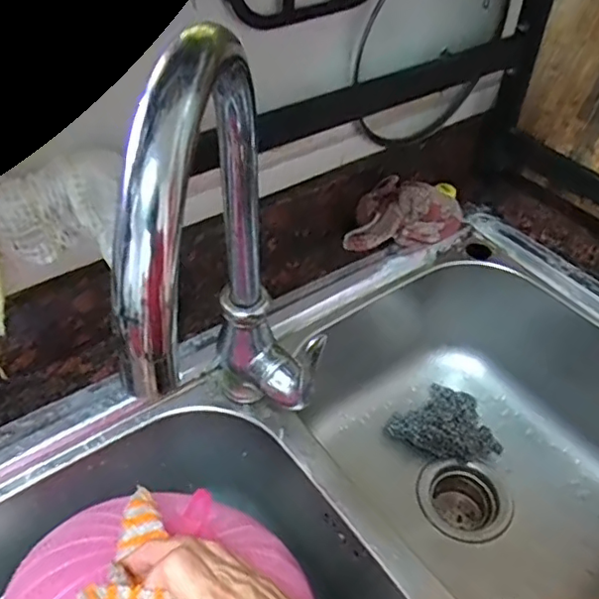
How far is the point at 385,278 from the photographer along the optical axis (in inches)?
27.89

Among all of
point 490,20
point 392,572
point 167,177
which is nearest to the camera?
point 167,177

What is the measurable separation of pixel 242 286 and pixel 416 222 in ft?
1.152

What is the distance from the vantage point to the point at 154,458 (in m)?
0.606

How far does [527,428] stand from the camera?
0.793 metres

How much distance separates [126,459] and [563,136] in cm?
66.9

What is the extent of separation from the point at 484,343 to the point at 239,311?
1.499ft

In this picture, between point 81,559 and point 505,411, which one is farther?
point 505,411

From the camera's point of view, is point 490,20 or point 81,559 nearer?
point 81,559

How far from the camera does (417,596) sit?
45.1 cm

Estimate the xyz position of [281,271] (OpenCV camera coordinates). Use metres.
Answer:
(-0.021, -0.033, 0.691)

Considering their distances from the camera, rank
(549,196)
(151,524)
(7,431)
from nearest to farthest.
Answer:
(151,524), (7,431), (549,196)

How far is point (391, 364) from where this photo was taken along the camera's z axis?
0.881 m

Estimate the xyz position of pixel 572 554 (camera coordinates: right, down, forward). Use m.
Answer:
(0.316, 0.295, 0.684)

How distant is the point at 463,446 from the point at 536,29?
0.516 meters

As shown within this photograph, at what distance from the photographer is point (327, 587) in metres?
0.577

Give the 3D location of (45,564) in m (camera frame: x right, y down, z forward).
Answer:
(-0.175, 0.183, 0.408)

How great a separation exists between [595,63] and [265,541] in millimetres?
680

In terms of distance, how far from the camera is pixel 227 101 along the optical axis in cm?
32.6

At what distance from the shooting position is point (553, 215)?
822 millimetres

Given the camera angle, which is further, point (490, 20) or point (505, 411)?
point (505, 411)

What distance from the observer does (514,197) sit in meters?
0.859

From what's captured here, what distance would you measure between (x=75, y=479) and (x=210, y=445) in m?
0.129
